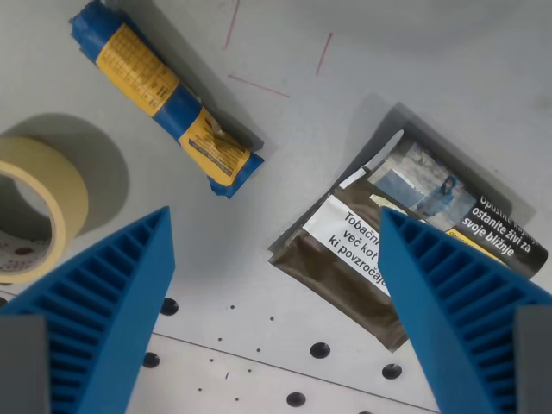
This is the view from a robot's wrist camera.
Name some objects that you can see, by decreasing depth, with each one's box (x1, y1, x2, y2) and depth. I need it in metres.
- brown tobacco pouch: [269, 179, 414, 352], 0.414 m
- masking tape roll: [0, 137, 88, 283], 0.354 m
- blue yellow snack package: [71, 0, 263, 198], 0.321 m

